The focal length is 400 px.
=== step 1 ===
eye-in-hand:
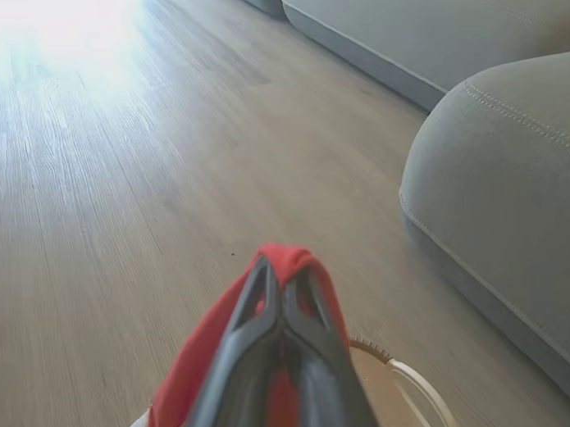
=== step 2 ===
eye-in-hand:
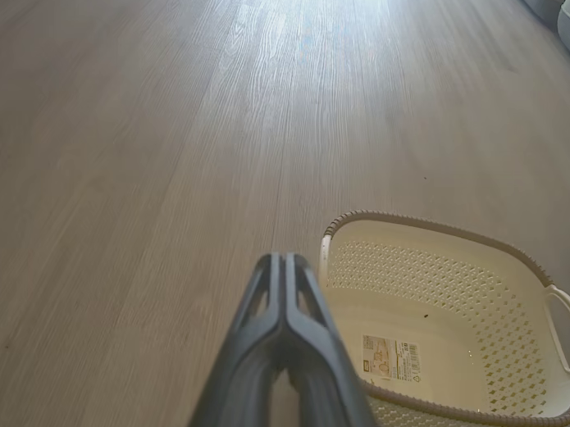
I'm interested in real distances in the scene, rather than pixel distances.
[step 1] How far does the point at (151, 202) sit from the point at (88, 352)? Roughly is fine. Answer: 335mm
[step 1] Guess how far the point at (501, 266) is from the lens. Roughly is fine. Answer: 533mm
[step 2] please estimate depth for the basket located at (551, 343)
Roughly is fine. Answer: 446mm
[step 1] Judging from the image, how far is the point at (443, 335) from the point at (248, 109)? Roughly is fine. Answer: 777mm
